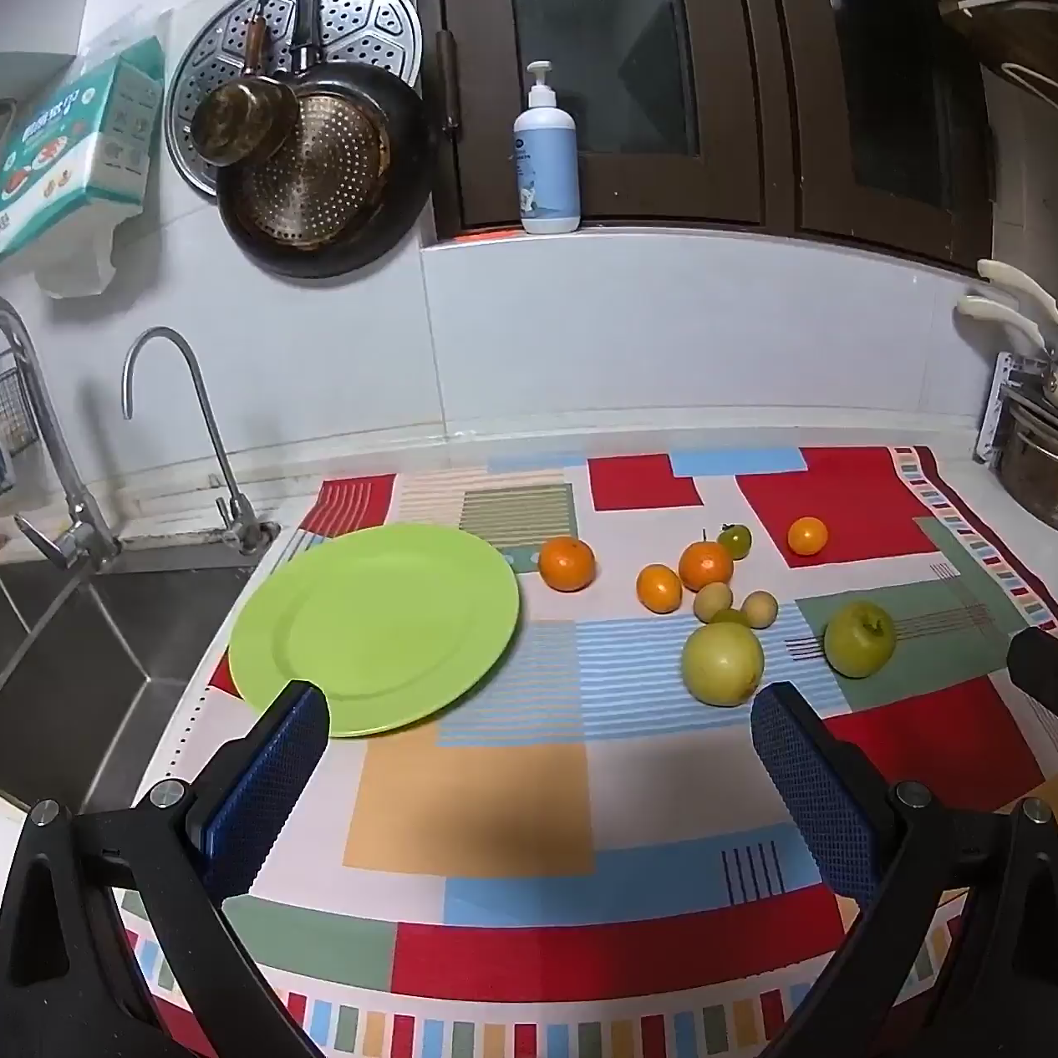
Work out how far the curved faucet at <246, 531> is from the camera's viewpoint.
48.1 centimetres.
From the camera's point of view, is the brighter apple at <859, 637> or the lime green plate at <394, 618> farther away?
The lime green plate.
Before the grasp: does the orange at <567, 565> fit within a 2 centimetres grip aperture? (yes/no)
No.
distance from camera to the orange at <567, 565>?
36.7 centimetres.
